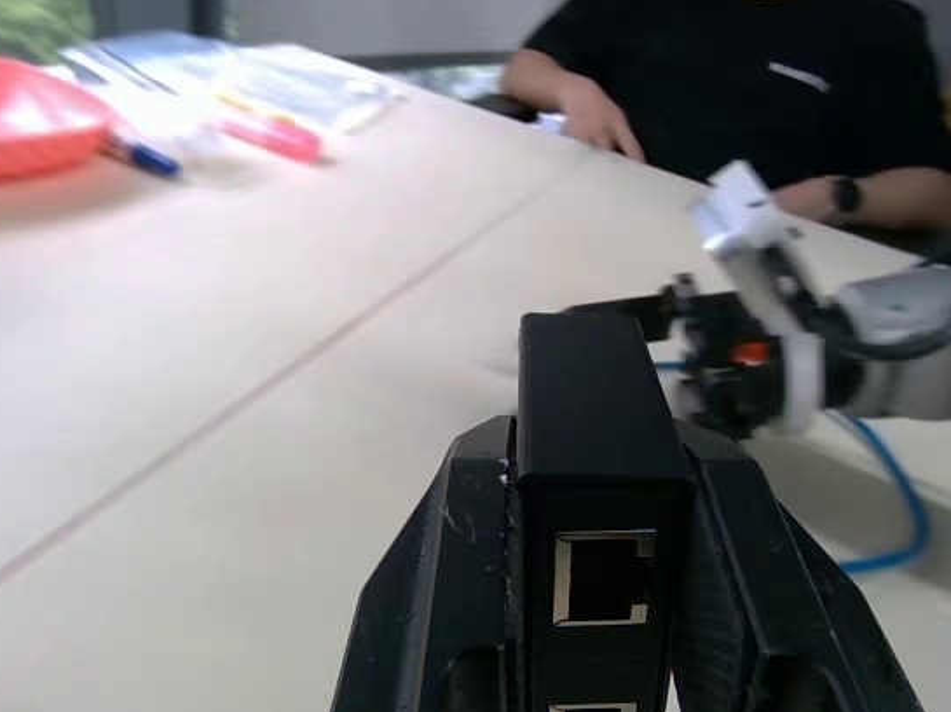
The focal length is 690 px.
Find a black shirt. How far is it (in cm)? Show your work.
Location: (810, 82)
Opposite edges: (561, 63), (937, 92)
Size in pixels = sqrt((937 - 561)^2 + (92 - 63)^2) = 377 px
Physical size: about 53.4 cm
Distance = focal length * physical size / size in pixels = 690 * 53.4 / 377 = 97.7 cm
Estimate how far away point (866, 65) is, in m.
0.906
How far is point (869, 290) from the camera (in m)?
0.293
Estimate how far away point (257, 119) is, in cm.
51.3
